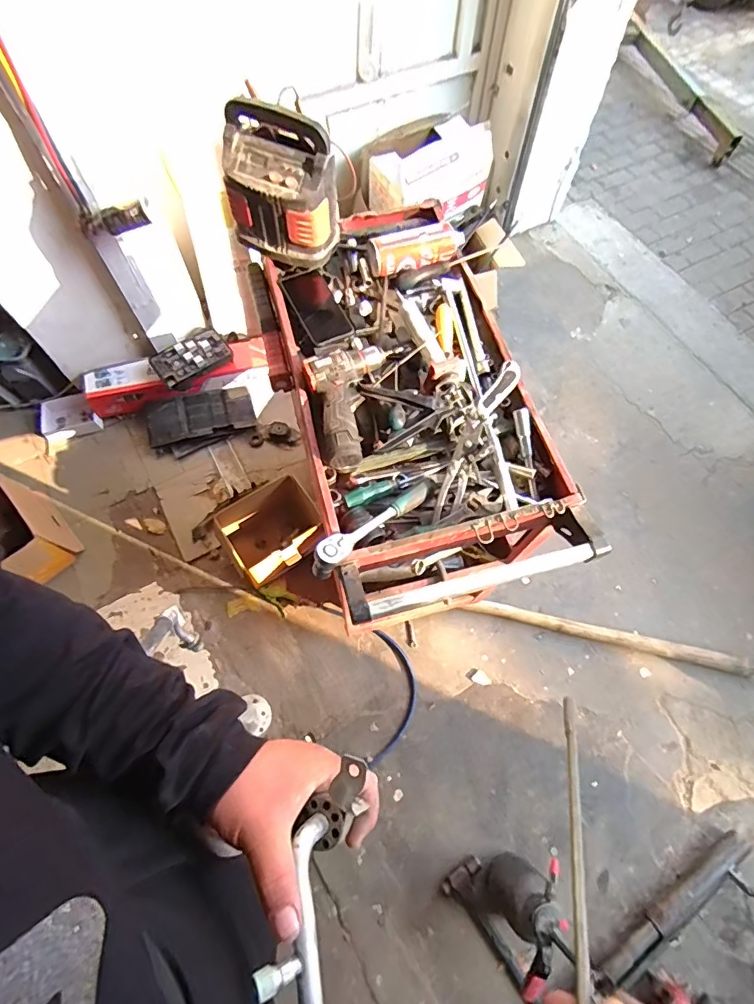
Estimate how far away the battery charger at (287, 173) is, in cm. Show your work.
Edge pixels: (274, 104), (287, 266)
Actual span across the line of sight ≈ 28.5 cm
Span in pixels = √((287 - 274)² + (266 - 104)²) = 163 px
Focal length ≈ 490 px
Depth = focal length · actual span / span in pixels = 490 · 28.5 / 163 = 85.7 cm
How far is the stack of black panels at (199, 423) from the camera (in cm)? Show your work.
Edge pixels: (146, 430), (253, 405)
Actual span across the line of sight ≈ 38.0 cm
Span in pixels = √((253 - 146)² + (430 - 405)²) = 110 px
Depth = focal length · actual span / span in pixels = 490 · 38.0 / 110 = 169.3 cm
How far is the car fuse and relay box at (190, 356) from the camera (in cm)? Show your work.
Edge pixels: (158, 377), (224, 340)
Actual span across the line of sight ≈ 25.4 cm
Span in pixels = √((224 - 158)² + (377 - 340)²) = 76 px
Depth = focal length · actual span / span in pixels = 490 · 25.4 / 76 = 163.8 cm
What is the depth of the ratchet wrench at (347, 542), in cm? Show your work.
Edge pixels: (312, 570), (429, 479)
Actual span across the line of sight ≈ 22.4 cm
Span in pixels = √((429 - 312)² + (570 - 479)²) = 148 px
Depth = focal length · actual span / span in pixels = 490 · 22.4 / 148 = 74.2 cm
